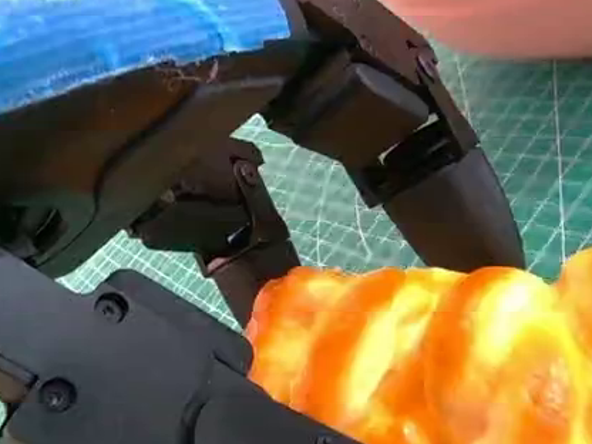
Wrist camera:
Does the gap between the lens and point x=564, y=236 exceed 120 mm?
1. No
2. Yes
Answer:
2
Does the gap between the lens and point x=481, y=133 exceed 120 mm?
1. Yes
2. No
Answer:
1
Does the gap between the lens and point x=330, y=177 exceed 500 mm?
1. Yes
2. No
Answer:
2
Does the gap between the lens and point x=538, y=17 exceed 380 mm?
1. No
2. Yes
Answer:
1
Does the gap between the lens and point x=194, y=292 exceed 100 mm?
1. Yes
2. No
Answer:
1
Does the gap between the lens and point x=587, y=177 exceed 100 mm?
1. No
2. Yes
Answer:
2
